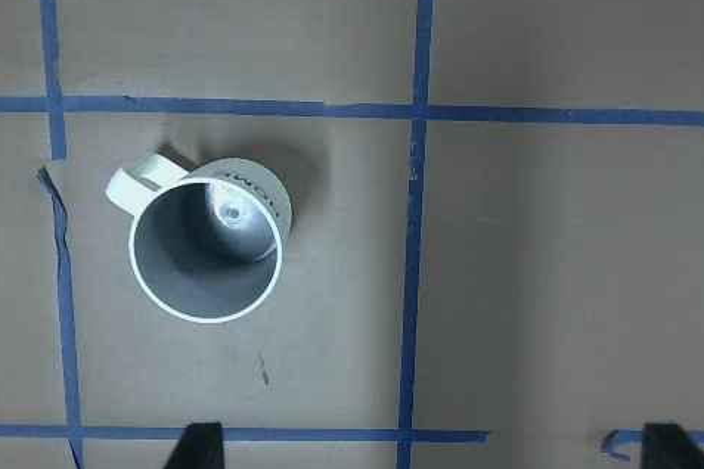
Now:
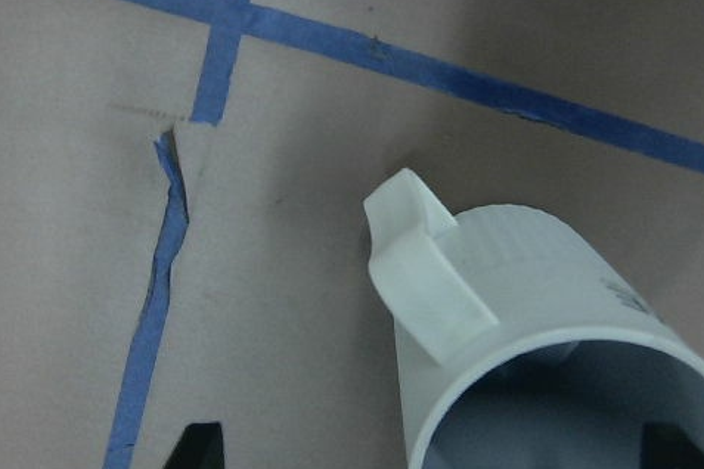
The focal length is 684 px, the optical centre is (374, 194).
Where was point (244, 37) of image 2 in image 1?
[64, 113]
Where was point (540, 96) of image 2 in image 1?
[218, 100]
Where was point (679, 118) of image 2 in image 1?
[293, 91]
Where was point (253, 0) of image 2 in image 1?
[63, 94]
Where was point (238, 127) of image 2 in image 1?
[76, 157]
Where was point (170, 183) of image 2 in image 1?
[51, 194]
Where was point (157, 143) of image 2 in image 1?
[38, 176]
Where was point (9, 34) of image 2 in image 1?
out of view
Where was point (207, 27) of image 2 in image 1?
[46, 113]
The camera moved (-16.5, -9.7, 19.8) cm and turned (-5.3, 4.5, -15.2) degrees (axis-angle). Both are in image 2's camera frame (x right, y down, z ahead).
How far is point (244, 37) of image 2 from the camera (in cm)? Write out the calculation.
Same point in image 1: (64, 113)
Lens distortion: small
With the camera's turn undone = (64, 113) rotated by (5.3, -4.5, 15.2) degrees = (33, -47)
Disparity in x = 33 - 244 = -211 px
Pixels from centre = 33 - 374 = -341 px
Depth = (focal length * move right - pixels from centre * move ahead) / disparity = (684 * (-16.5) - (-341) * 19.8) / (-211) = (-11286 - (-6751.8)) / (-211) = -4534.2 / (-211) = 21.5 cm
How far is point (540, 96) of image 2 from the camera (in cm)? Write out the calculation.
Same point in image 1: (218, 100)
Lens distortion: small
With the camera's turn undone = (218, 100) rotated by (5.3, -4.5, 15.2) degrees = (197, -14)
Disparity in x = 197 - 540 = -343 px
Pixels from centre = 197 - 374 = -177 px
Depth = (focal length * move right - pixels from centre * move ahead) / disparity = (684 * (-16.5) - (-177) * 19.8) / (-343) = (-11286 - (-3504.6)) / (-343) = -7781.4 / (-343) = 22.7 cm
